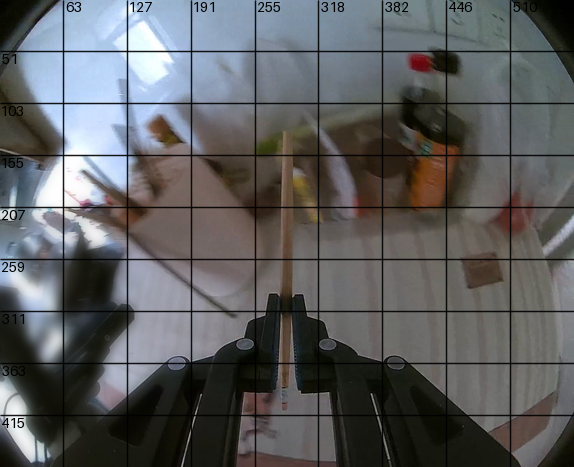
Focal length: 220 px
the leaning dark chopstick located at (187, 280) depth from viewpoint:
259 millimeters.
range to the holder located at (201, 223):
228 millimeters.
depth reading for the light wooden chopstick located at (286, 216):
121 millimeters.
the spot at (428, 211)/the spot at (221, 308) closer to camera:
The spot at (428, 211).
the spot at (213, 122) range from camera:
290 millimeters.
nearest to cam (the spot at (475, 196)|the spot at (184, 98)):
The spot at (475, 196).
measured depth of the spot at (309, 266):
300 millimeters.
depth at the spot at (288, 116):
268 millimeters.
